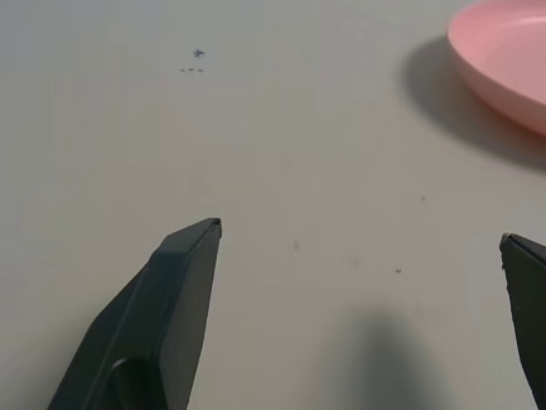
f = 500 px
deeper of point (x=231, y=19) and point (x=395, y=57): point (x=231, y=19)
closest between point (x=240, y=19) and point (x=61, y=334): point (x=61, y=334)
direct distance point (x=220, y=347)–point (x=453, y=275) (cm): 8.1
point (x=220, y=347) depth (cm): 15.4
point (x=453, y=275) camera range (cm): 16.4
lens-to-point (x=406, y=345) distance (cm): 14.6
